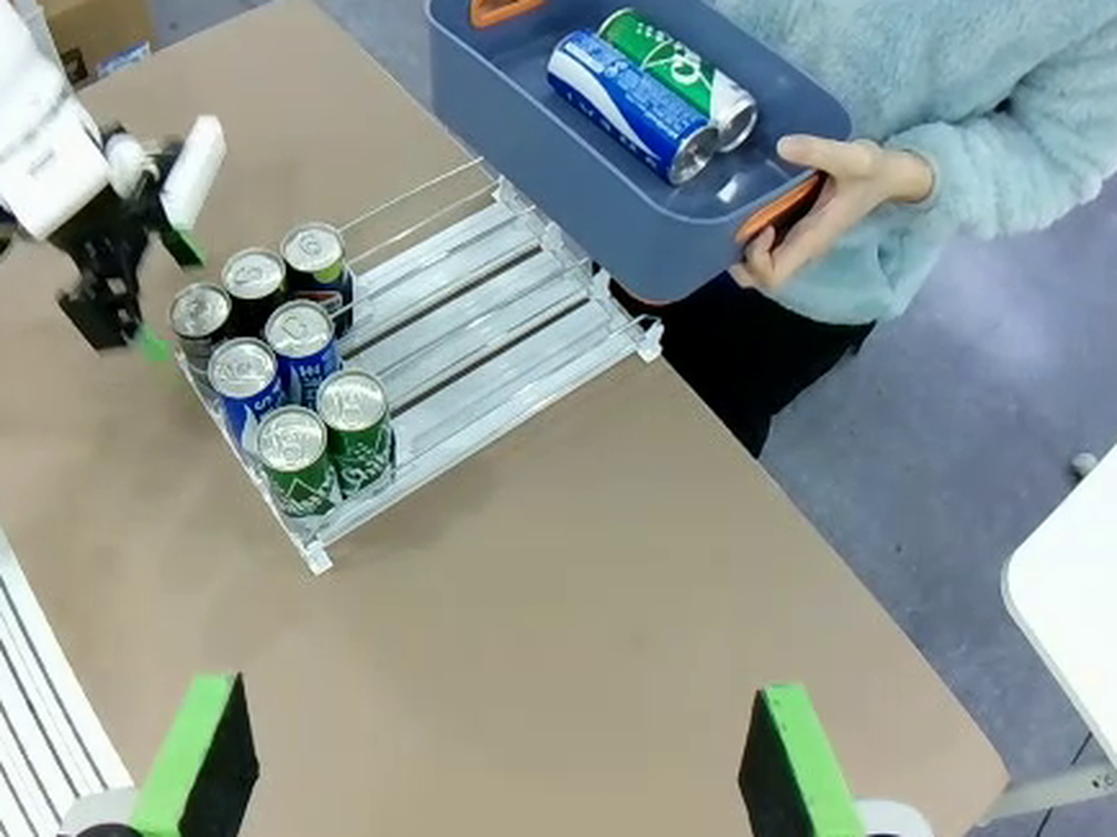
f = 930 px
Estimate the green beverage can near (356, 410)'s real width, not how big it looks in the image.
=> 47 mm
How far do you reckon the green beverage can near (356, 410) is from the blue can near (595, 75)?
=> 319 mm
